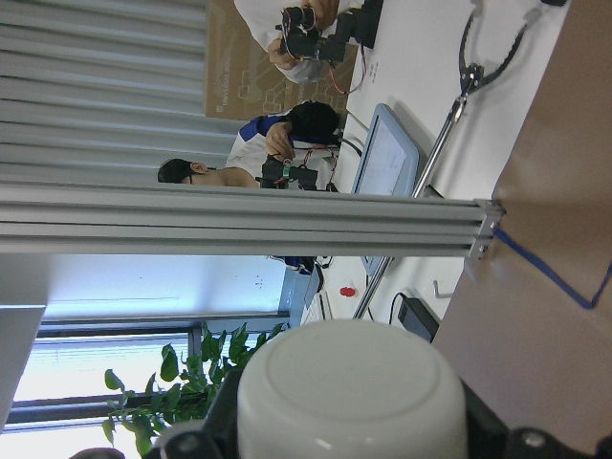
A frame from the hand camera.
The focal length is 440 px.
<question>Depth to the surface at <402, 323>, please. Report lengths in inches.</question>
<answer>Roughly 31.2 inches from the viewpoint.</answer>
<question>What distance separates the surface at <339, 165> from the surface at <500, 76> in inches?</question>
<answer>~23.3 inches</answer>
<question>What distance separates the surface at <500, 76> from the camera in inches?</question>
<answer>Around 24.1 inches.</answer>
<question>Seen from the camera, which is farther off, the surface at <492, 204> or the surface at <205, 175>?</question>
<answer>The surface at <205, 175>.</answer>
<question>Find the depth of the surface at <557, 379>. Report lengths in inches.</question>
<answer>About 16.7 inches.</answer>
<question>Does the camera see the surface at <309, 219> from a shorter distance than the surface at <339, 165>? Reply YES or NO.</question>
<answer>YES</answer>
